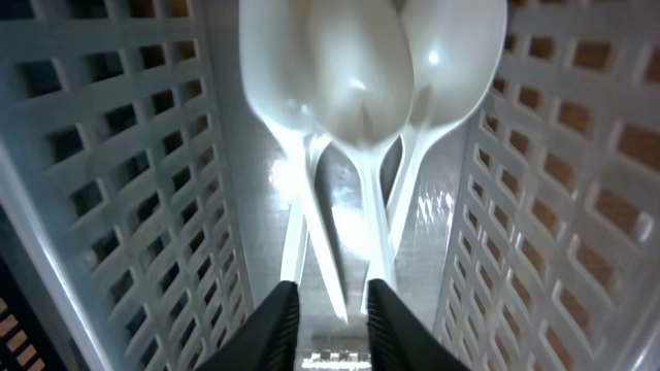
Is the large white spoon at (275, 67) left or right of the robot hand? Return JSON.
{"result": "left"}
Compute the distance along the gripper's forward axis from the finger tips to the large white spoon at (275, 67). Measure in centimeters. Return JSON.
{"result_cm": 3}
